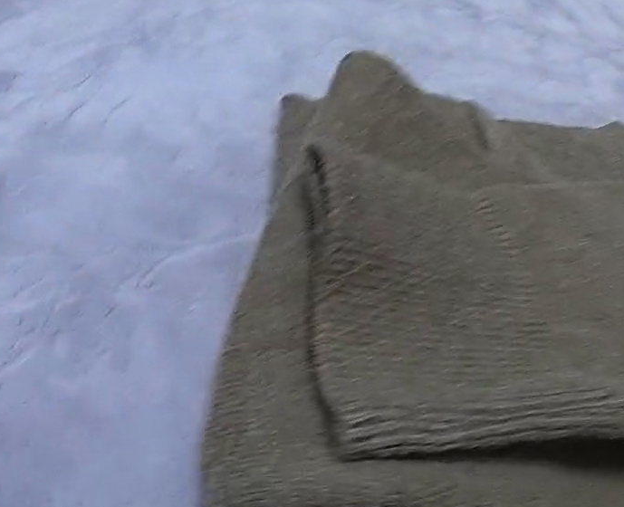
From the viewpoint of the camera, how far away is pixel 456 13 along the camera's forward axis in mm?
295

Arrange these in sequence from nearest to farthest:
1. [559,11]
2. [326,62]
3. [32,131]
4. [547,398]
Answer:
[547,398]
[32,131]
[326,62]
[559,11]

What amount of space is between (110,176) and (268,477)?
0.122 m

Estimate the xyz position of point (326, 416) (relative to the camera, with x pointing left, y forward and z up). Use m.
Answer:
(-0.004, 0.129, -0.038)

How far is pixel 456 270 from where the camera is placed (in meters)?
0.159

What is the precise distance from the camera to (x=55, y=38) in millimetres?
241

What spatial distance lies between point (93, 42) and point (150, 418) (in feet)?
0.612

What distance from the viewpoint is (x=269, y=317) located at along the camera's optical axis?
0.481 feet

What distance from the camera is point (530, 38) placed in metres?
0.297

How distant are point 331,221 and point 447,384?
5.3cm

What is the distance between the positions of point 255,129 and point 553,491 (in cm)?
16.0

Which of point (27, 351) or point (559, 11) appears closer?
point (27, 351)

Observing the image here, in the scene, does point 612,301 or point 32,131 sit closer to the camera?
point 612,301

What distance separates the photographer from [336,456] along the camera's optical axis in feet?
0.402

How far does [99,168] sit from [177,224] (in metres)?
0.040

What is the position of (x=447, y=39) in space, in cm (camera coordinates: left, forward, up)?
(-7.6, 27.5, 11.3)

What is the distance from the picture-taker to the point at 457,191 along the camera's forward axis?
18.2 cm

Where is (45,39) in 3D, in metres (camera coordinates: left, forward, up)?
(0.120, 0.240, 0.112)

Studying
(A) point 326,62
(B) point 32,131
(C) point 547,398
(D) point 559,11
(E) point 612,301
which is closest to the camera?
(C) point 547,398

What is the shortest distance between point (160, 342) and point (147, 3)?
194mm

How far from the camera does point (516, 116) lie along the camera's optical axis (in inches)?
9.72

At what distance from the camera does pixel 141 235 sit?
176mm
